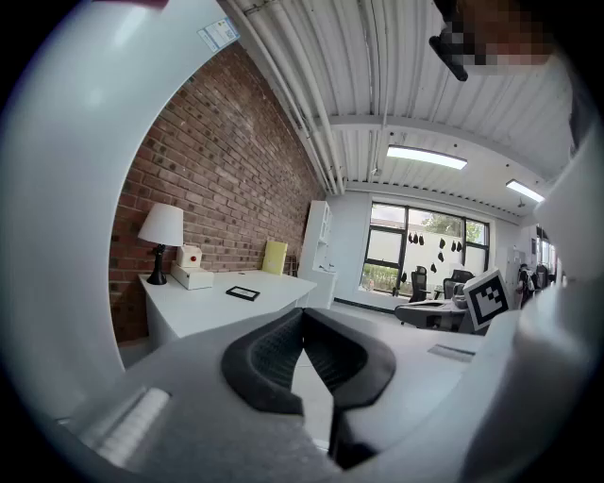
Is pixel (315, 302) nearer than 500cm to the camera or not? Yes
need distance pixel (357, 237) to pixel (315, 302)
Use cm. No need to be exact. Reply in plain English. The estimated distance from pixel (315, 302) to pixel (357, 237) is 179cm.
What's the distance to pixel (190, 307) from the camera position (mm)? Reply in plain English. Relative to the camera, pixel (190, 307) sits at a depth of 420mm.
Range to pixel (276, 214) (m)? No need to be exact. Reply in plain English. Pixel (276, 214) lies at roughly 1.60m from the camera.
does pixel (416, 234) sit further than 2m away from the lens Yes
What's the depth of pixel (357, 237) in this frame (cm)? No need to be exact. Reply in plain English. In this image, the depth of pixel (357, 237) is roughly 314cm.
